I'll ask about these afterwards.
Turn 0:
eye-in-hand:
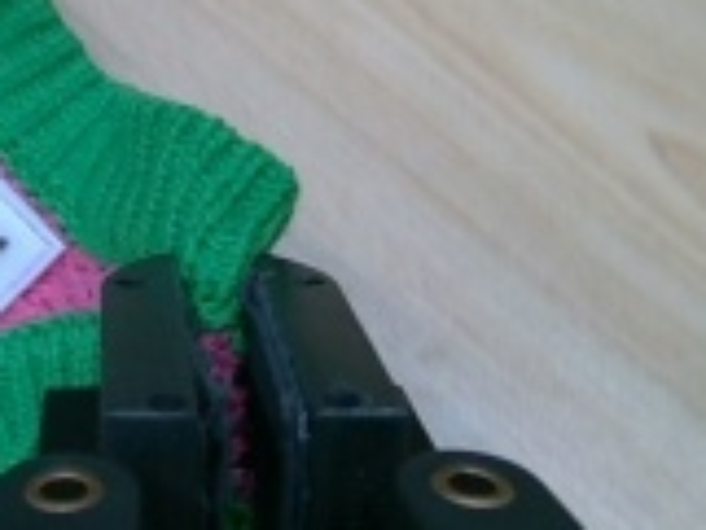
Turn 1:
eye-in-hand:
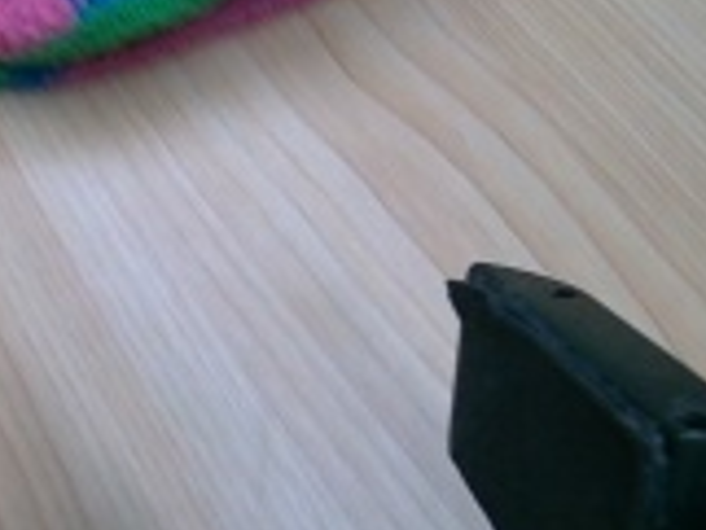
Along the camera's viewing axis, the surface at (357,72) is 19.6 centimeters out.
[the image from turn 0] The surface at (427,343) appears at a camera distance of 14.0 centimeters.
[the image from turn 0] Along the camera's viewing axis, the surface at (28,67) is 12.7 centimeters out.
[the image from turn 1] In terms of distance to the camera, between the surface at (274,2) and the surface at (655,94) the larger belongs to the surface at (655,94).
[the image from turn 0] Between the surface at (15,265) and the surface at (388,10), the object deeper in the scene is the surface at (388,10).
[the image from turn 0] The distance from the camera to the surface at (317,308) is 9.1 centimeters.
